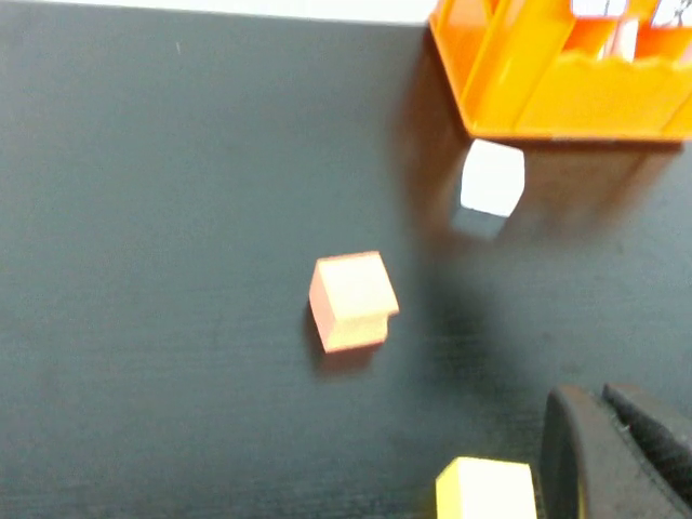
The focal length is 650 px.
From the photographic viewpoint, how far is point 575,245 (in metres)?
0.449

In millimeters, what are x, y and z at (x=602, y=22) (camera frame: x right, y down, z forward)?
(171, -162, 431)

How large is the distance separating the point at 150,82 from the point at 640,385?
0.378 m

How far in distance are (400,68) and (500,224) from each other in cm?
16.3

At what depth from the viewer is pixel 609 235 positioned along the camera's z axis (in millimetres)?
461

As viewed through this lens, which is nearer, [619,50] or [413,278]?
[413,278]

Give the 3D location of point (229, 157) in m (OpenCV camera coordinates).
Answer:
(-0.075, -0.074, 0.436)

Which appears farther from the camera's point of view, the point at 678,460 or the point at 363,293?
the point at 363,293

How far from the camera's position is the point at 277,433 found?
0.333 metres

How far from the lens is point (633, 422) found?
9.6cm

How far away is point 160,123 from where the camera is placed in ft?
1.449

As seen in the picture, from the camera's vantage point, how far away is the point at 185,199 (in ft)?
1.342

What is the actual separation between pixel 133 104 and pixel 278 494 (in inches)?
11.03

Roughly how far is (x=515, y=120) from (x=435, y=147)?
64 millimetres

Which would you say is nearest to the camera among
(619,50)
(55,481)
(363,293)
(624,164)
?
(55,481)

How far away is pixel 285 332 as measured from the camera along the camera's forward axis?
36.8 centimetres

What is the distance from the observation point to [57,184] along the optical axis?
0.398m

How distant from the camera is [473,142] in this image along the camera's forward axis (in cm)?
49.0

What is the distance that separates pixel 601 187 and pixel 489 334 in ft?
0.569

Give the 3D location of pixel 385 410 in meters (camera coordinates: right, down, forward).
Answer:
(0.023, 0.076, 0.351)

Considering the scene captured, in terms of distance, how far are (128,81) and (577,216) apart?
33.0cm

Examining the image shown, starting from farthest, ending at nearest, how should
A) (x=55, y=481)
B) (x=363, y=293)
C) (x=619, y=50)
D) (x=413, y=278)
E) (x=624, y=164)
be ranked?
(x=624, y=164) → (x=619, y=50) → (x=413, y=278) → (x=363, y=293) → (x=55, y=481)

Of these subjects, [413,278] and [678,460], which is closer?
[678,460]
